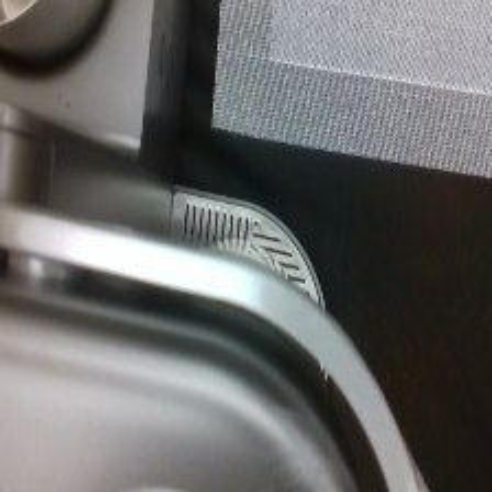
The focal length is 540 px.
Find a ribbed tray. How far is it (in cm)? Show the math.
Pixel: (258, 244)
Edge pixels: (173, 200), (310, 266)
Apparent span = √((310 - 173)² + (266 - 200)²) = 152 px
Physical span ≈ 10.8 cm
Depth = focal length · physical span / apparent span = 540 · 10.8 / 152 = 38.4 cm
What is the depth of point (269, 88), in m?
0.424
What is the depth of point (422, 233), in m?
0.422
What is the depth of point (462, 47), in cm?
42.0
